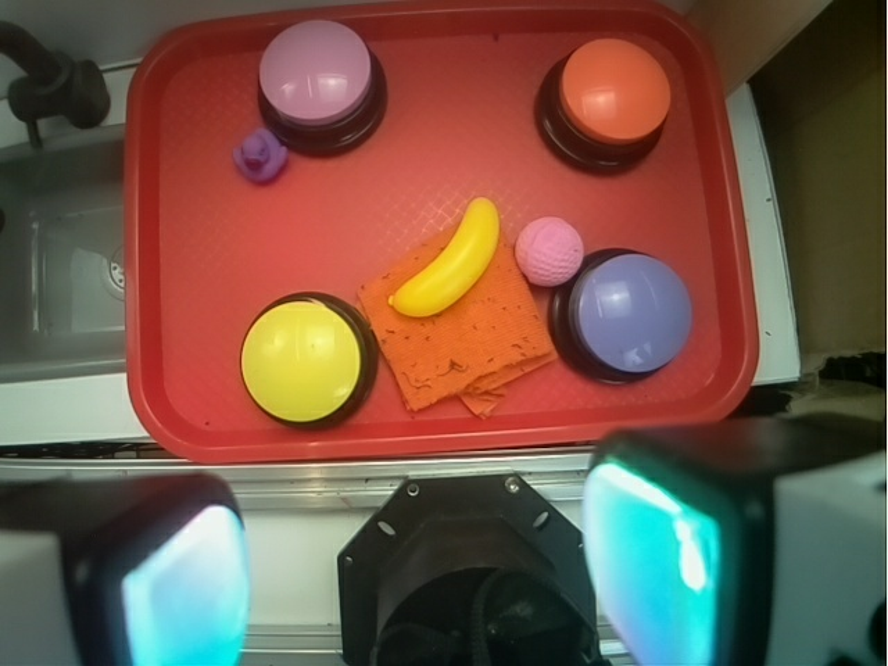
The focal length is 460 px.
In a left-right flipped copy of this picture, which side would the purple button @ (633, 315) be on relative to the duck, right or left? -> left
Cropping away the upper part of the picture bit by bit, which of the duck or the banana is the last to remain? -> the banana
From the camera's view, which side of the yellow button @ (307, 358) faces away from the purple button @ (633, 315), left or right, so a sideways reach there won't hit the purple button @ (633, 315)? -> left
Suppose the duck and the banana trade spots. Would the duck then be the one farther right in the image? -> yes
Which side of the yellow button @ (307, 358), left or right as the camera sees it, would you poke so that it slides closer to the banana? -> left
